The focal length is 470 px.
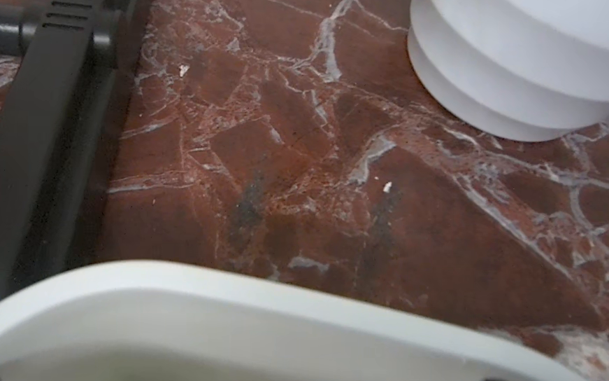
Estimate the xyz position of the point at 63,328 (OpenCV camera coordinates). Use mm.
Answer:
(-52, 27, 98)

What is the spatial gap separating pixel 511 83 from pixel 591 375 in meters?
0.100

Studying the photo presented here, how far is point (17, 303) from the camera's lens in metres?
0.090

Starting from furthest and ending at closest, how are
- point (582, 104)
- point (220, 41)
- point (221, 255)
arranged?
point (220, 41), point (582, 104), point (221, 255)

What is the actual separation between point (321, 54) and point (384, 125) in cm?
4.6

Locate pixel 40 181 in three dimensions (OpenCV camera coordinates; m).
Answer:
(-0.078, -0.002, 0.129)

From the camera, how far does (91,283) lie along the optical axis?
9.6 centimetres

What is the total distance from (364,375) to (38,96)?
0.122m

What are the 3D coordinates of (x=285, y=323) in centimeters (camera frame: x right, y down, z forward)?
(-0.5, 2.7, 10.8)

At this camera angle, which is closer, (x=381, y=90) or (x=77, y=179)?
(x=77, y=179)

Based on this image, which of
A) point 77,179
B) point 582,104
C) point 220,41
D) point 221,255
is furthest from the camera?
point 220,41

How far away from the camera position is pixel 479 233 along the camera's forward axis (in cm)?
20.7

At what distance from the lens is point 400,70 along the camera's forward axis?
24.1cm

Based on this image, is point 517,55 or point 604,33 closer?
point 604,33

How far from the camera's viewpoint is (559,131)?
0.224m

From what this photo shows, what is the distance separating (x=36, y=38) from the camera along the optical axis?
0.150 metres

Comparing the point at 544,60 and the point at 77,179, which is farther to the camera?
the point at 544,60

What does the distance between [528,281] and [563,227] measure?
1.29 inches

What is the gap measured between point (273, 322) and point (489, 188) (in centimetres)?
14.3

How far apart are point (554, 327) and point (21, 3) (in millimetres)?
262

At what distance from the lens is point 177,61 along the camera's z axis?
0.211 m

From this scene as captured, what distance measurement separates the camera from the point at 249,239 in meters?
0.181

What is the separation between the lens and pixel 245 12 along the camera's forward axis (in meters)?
0.236
